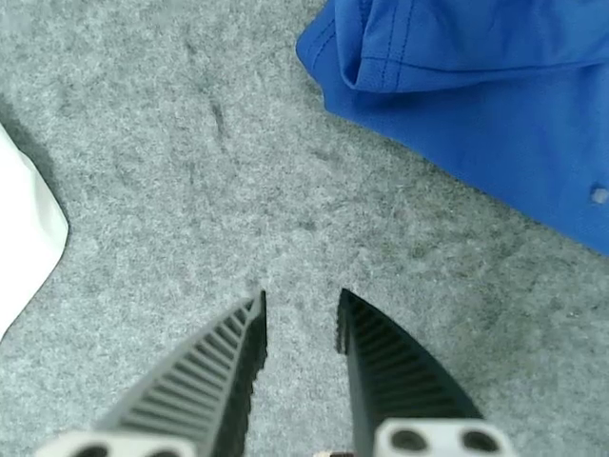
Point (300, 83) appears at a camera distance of 0.21 m.
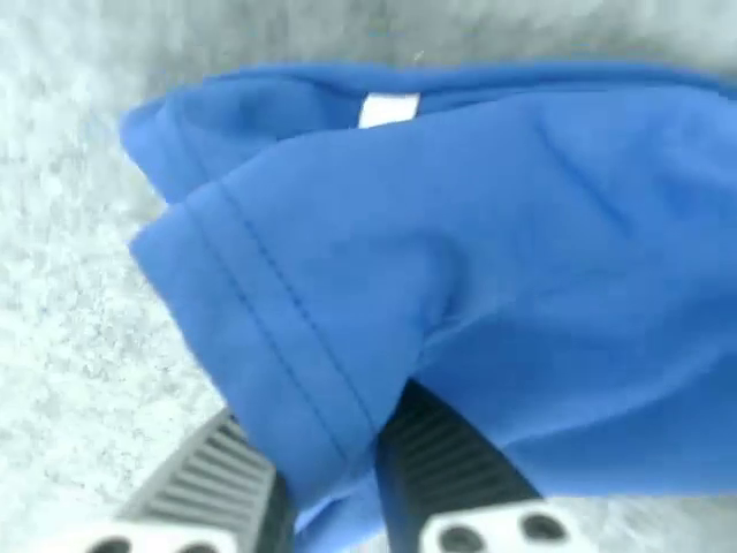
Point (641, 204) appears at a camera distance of 0.13 m.
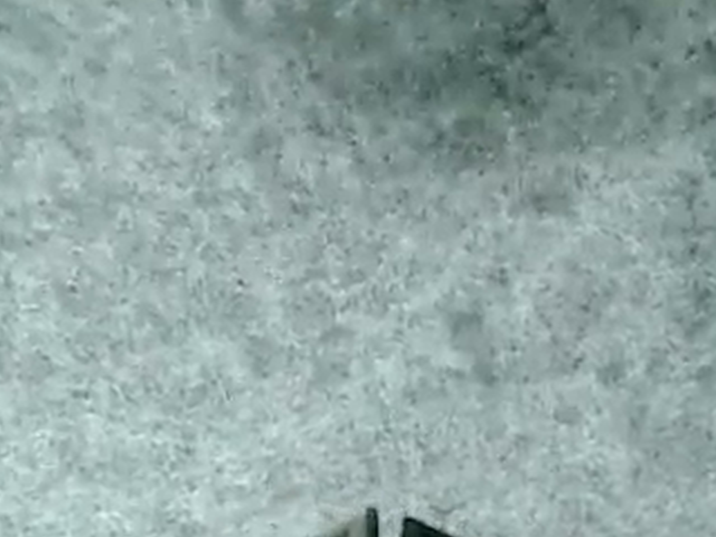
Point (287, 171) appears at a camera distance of 0.17 m.
